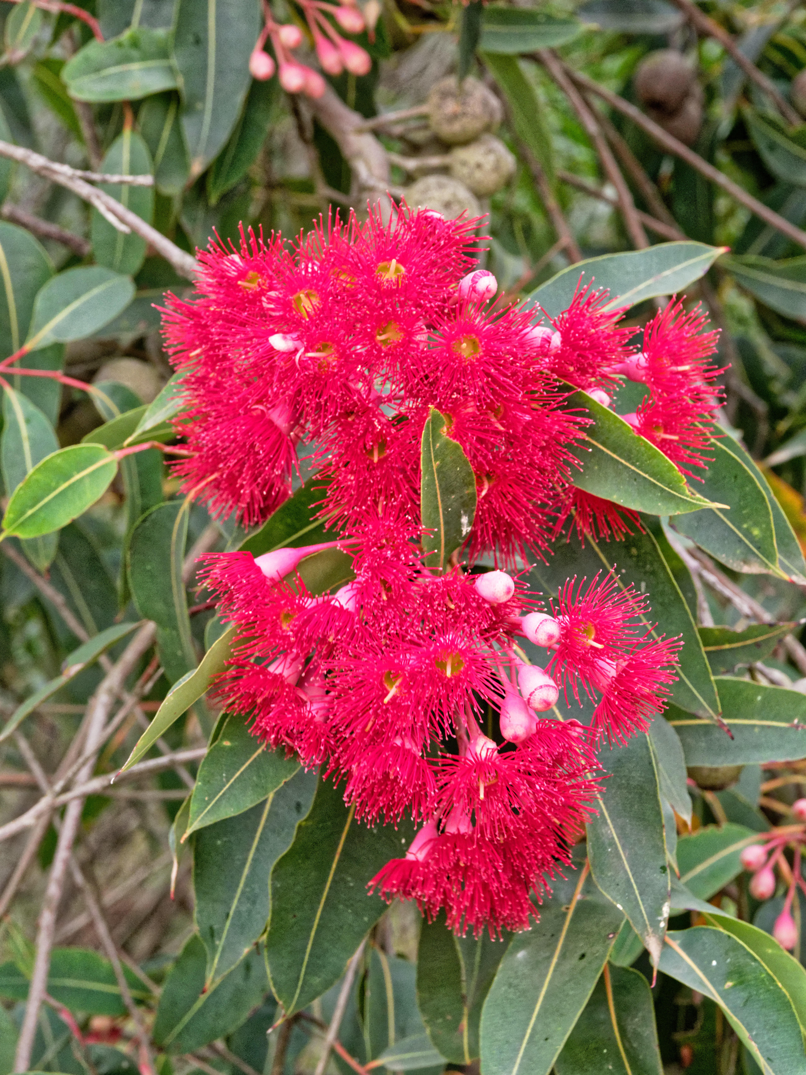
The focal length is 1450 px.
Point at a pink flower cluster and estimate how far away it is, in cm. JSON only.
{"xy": [397, 619], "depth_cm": 36.5}
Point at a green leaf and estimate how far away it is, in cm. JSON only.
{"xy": [325, 897], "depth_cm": 42.5}
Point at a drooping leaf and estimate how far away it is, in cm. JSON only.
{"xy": [633, 841], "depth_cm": 39.7}
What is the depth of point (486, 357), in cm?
37.2
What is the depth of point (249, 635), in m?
0.38
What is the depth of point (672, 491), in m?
0.38
